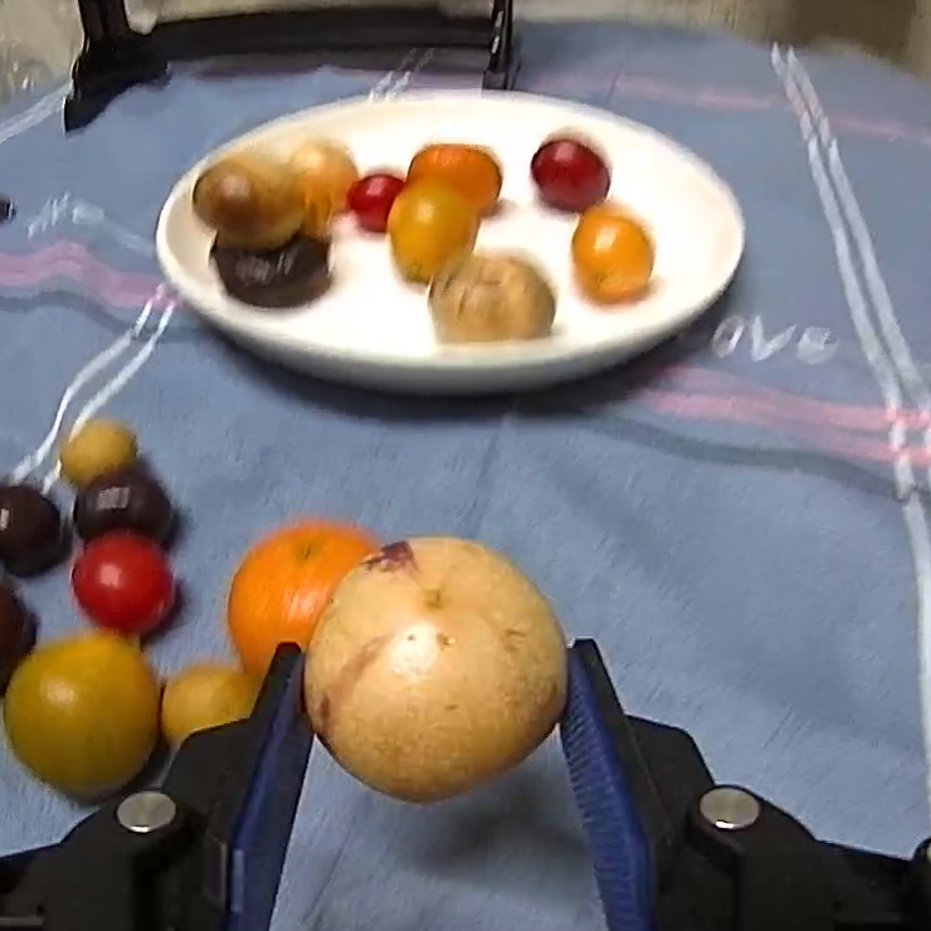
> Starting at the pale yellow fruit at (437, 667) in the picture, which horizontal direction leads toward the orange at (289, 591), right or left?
left
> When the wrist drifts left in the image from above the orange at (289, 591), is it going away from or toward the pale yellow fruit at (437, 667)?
away from
